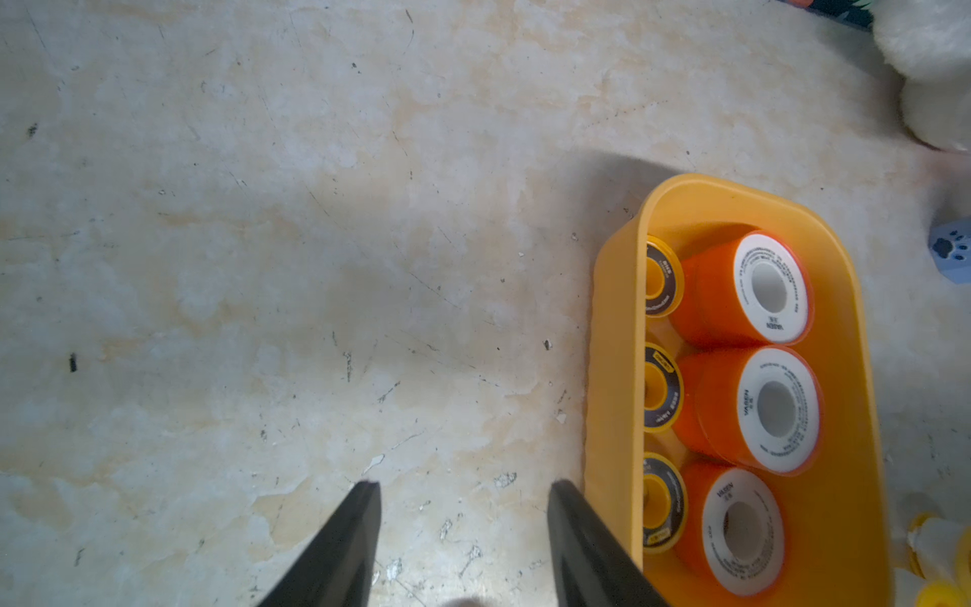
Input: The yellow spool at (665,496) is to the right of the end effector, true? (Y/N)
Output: Y
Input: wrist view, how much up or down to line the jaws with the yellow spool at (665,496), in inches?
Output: down: 4.2
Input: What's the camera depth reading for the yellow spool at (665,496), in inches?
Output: 8.2
